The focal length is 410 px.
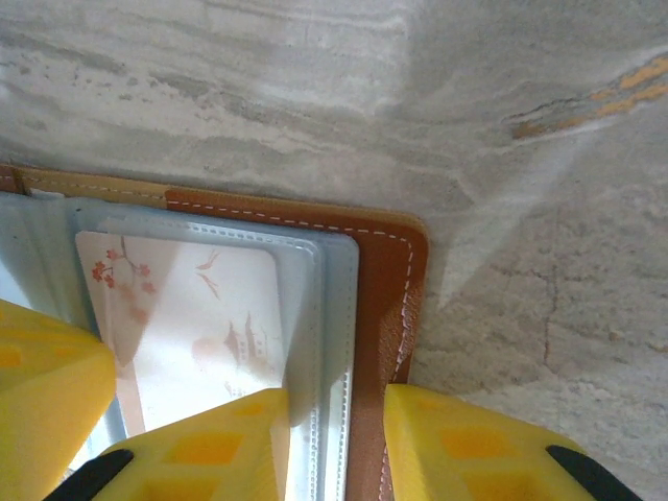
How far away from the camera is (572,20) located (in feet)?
0.197

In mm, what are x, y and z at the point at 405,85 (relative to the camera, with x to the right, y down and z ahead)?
(12, -29, 70)

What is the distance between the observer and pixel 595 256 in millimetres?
71

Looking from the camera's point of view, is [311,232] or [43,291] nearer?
[311,232]

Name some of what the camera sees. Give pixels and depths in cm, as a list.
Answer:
- card holder (392, 282): 8.1 cm

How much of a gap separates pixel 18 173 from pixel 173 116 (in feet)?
0.165

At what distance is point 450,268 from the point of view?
0.263 feet

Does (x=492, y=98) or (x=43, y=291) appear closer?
(x=492, y=98)

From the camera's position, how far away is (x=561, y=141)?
2.61 inches

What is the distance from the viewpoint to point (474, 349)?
8.5cm

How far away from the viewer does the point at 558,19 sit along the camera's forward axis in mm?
60

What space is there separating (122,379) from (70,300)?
0.025 m

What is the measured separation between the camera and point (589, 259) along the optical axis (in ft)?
0.235

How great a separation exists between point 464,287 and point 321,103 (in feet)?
0.147

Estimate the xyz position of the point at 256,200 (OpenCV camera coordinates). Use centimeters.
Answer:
(-1.6, -1.0, 8.5)

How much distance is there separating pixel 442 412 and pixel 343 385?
24 mm

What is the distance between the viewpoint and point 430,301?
0.084 meters

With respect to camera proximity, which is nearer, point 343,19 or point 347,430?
point 343,19
